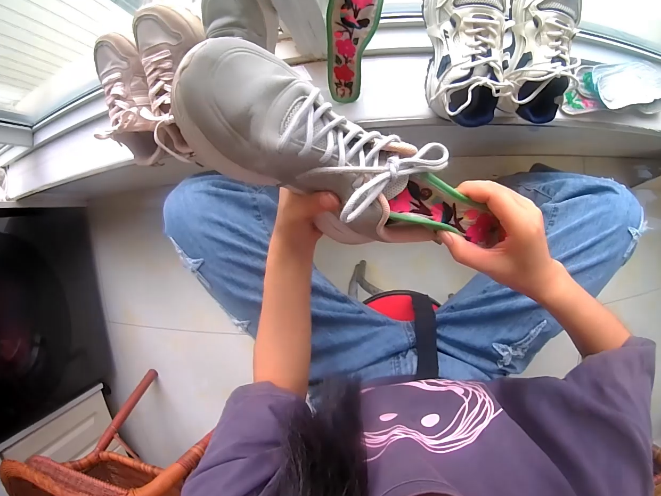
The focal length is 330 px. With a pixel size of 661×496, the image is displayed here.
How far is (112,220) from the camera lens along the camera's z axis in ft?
3.108

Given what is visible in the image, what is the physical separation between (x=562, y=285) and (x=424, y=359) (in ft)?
0.721

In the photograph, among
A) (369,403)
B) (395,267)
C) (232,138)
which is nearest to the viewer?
(232,138)

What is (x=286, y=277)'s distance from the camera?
1.089 ft

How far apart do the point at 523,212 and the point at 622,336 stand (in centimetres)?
19.6

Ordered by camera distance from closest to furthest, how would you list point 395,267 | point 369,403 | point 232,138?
point 232,138
point 369,403
point 395,267

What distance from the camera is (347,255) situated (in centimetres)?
80.1

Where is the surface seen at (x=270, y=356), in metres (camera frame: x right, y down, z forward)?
(-0.069, 0.122, 0.350)

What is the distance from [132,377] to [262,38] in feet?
3.837

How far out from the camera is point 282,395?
12.88 inches

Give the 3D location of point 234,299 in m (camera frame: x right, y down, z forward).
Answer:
(-0.125, 0.068, 0.412)

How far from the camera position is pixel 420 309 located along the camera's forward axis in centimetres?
48.7

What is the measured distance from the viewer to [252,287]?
0.412 m

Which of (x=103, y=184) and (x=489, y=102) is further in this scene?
(x=103, y=184)

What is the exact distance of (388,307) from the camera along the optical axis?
0.590 m

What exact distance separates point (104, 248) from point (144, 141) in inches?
30.05

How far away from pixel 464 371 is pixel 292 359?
0.234 meters

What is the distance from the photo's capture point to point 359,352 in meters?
0.441

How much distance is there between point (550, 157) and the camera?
0.670m

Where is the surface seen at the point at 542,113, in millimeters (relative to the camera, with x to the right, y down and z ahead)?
(270, -171, 329)

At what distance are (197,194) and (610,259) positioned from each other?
54.5 centimetres

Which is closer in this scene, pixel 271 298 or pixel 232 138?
pixel 232 138

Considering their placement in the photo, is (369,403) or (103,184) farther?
(103,184)
